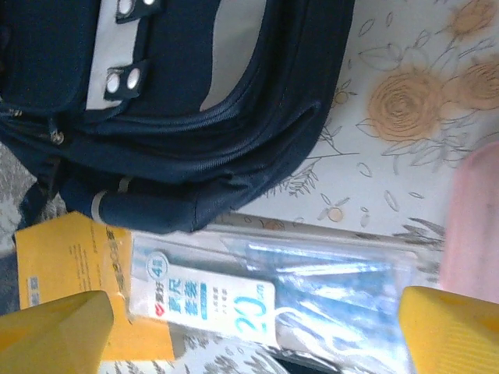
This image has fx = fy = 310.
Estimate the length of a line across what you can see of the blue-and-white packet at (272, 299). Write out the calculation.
Real span ~ 7.8 cm
Endpoints: (268, 346), (278, 238)
Span in the image = sqrt((278 - 268)**2 + (346 - 238)**2) = 108 px
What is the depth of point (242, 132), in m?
0.150
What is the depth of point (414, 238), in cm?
17.6
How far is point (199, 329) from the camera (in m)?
0.237
